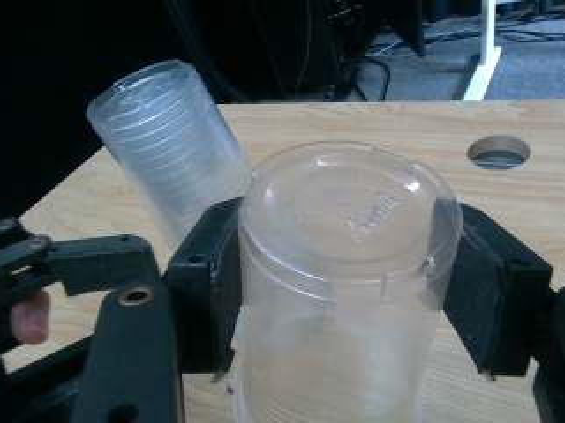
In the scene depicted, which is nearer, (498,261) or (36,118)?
(498,261)

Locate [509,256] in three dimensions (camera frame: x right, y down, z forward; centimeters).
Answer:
(4.4, 0.9, 7.1)

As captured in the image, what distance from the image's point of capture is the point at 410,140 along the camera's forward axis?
380mm

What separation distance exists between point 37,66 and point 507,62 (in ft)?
5.475

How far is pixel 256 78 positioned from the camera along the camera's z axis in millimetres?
1652

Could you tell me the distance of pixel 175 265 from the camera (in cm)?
7.2

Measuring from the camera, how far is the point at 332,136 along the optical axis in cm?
42.9

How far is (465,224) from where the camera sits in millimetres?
85

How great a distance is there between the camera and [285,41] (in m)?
1.530

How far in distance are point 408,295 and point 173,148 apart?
0.387 ft

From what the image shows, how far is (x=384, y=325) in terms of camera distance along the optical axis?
7.7 centimetres

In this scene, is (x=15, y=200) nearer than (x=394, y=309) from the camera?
No

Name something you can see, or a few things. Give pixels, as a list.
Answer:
- single clear plastic cup [343,265]

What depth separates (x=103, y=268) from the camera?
0.159 metres

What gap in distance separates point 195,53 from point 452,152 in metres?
1.358

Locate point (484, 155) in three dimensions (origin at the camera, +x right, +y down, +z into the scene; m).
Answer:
(0.190, -0.052, 0.350)

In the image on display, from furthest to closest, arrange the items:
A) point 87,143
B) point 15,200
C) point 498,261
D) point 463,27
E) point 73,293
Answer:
point 463,27, point 87,143, point 15,200, point 73,293, point 498,261

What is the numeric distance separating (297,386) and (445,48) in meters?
2.010
